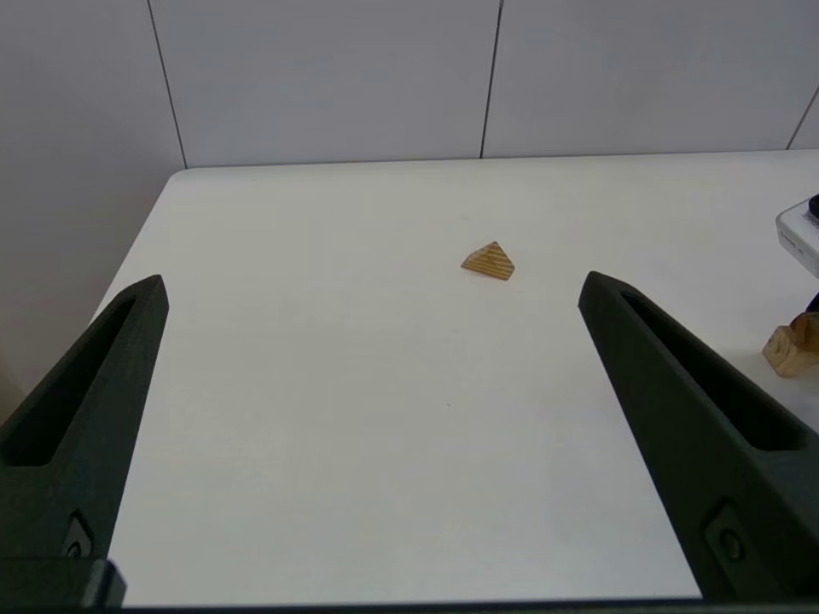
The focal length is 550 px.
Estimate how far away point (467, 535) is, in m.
0.34
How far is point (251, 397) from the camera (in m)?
0.42
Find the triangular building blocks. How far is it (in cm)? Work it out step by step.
Location: (490, 262)
Opposite edges: (472, 253), (514, 267)
Span in the image = sqrt((514 - 472)^2 + (267 - 253)^2) = 44 px
Actual span ≈ 4.3 cm
Depth = focal length * actual span / span in the image = 550 * 4.3 / 44 = 53.8 cm
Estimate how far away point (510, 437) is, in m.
0.39
